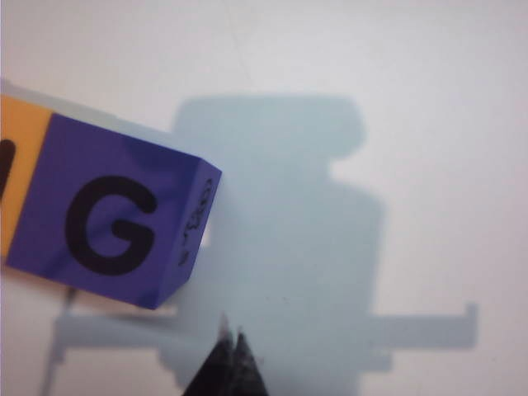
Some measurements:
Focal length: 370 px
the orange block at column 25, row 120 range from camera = 0.123 metres.
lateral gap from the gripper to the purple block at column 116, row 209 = 0.041 metres to the left.
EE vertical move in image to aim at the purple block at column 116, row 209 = Up.
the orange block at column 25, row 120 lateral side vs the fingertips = Left.
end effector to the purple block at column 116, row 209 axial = 0.039 metres.
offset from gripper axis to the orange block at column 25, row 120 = 0.072 metres to the left; 0.039 metres up.
